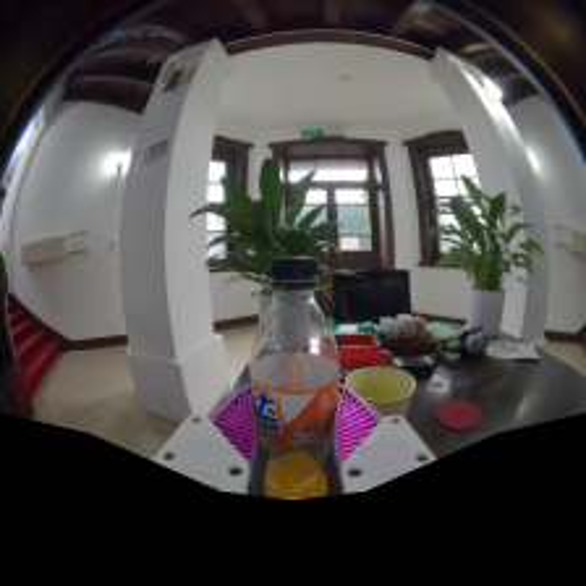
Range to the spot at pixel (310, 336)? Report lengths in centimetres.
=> 10.7
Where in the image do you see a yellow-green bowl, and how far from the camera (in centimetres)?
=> (383, 388), 29.1 cm
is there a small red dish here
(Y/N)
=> Y
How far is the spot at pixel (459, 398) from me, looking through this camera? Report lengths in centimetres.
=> 29.9
